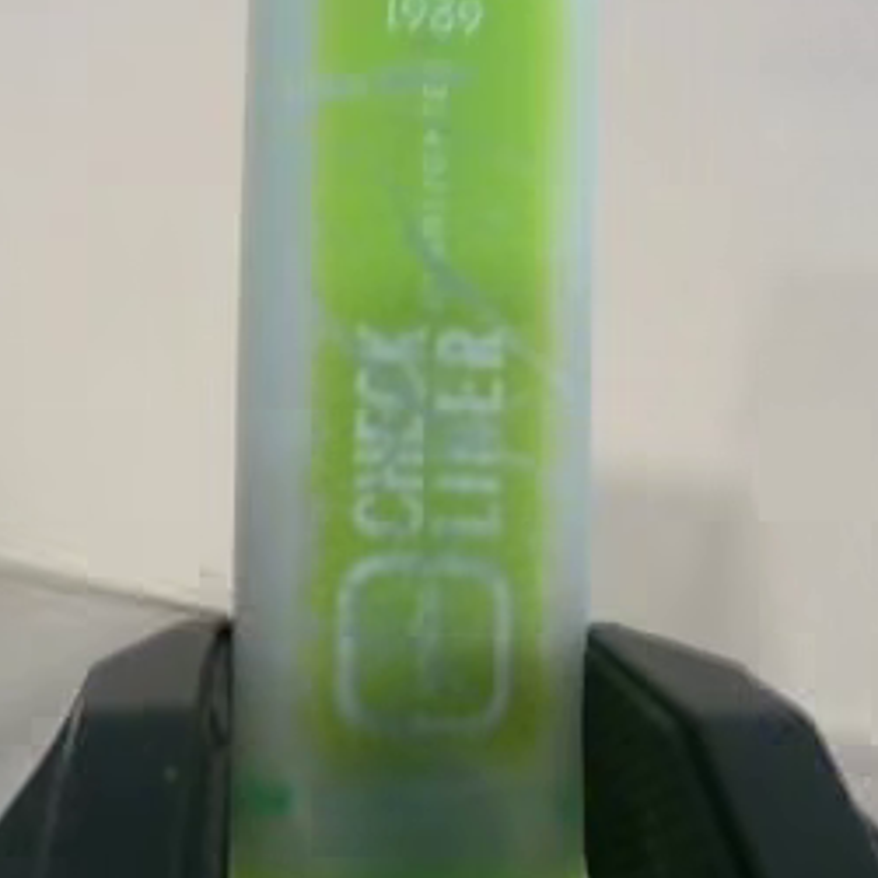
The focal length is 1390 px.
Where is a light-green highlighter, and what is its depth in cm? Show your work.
Location: (418, 435)
Opposite edges: (235, 586), (581, 596)
Apparent size = sqrt((581 - 235)^2 + (596 - 586)^2) = 346 px
Physical size: about 2.2 cm
Distance = focal length * physical size / apparent size = 1390 * 2.2 / 346 = 8.8 cm
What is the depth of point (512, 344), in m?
0.089
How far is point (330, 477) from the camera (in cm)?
8.7
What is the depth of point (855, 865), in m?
0.067
